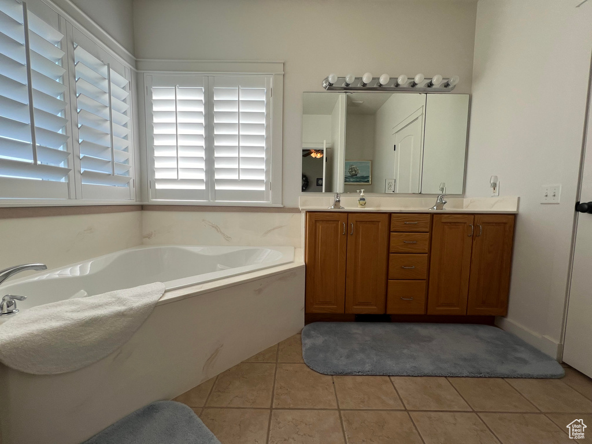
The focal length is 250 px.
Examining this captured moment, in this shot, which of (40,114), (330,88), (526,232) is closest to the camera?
(40,114)

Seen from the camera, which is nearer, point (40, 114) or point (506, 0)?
point (40, 114)

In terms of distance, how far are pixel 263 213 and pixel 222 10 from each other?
1739mm

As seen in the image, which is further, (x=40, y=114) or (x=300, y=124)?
(x=300, y=124)

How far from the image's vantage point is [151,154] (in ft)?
7.33

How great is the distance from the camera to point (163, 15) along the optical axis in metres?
2.14

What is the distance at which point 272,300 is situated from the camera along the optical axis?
1590mm

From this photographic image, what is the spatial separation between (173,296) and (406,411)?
1.15m

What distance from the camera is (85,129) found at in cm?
163

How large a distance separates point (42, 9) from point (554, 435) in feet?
10.3

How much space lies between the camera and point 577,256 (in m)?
1.39

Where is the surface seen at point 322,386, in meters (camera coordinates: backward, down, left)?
(-1.26, 0.82, -0.13)

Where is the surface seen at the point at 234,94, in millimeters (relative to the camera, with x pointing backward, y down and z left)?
(-2186, -1098, 530)

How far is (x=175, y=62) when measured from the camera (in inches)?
85.7

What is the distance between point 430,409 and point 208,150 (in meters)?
2.28

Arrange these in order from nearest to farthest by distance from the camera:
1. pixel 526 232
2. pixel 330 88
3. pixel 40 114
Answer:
1. pixel 40 114
2. pixel 526 232
3. pixel 330 88

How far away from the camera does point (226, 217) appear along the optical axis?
230cm

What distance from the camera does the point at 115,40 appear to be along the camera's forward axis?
1927mm

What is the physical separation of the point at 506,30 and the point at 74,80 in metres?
2.95

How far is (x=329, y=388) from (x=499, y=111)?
2.25 m

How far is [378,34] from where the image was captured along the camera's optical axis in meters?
2.16

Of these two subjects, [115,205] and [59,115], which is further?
[115,205]

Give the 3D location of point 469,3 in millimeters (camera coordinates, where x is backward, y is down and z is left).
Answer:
(-2137, -1838, -1463)
